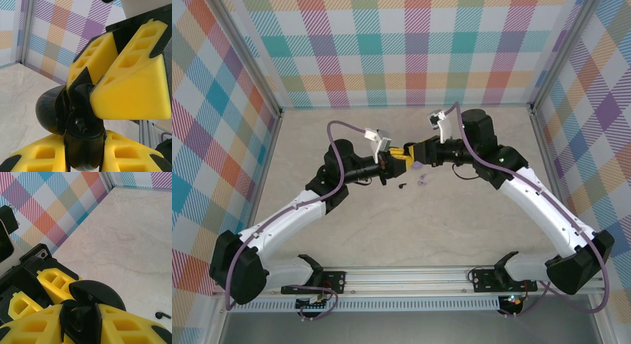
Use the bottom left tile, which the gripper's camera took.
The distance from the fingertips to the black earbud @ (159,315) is 34 cm.
